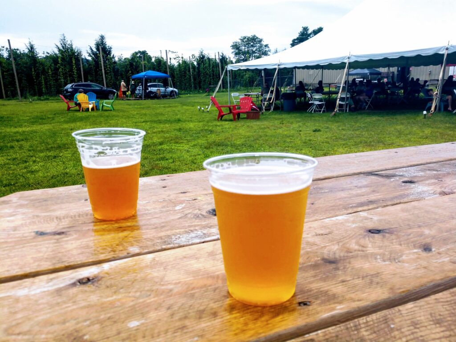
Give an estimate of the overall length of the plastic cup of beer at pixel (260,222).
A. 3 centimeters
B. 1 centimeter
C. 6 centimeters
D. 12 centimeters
D
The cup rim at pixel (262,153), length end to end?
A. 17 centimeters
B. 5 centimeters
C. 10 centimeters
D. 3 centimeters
C
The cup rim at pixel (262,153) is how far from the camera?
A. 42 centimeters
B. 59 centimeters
A
